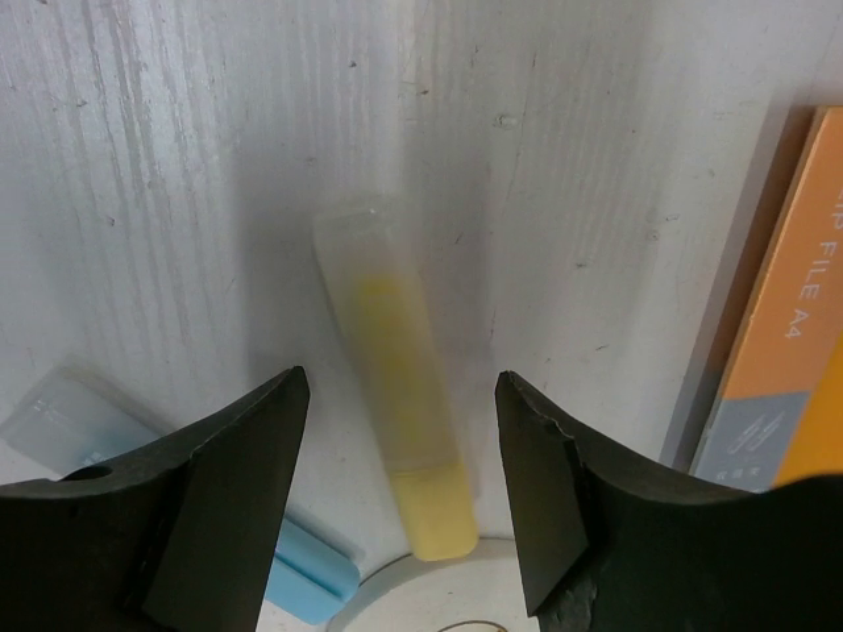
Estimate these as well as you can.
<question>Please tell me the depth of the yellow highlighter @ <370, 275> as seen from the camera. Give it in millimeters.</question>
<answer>136 mm</answer>
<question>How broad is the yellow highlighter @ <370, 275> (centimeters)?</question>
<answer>2.3 cm</answer>
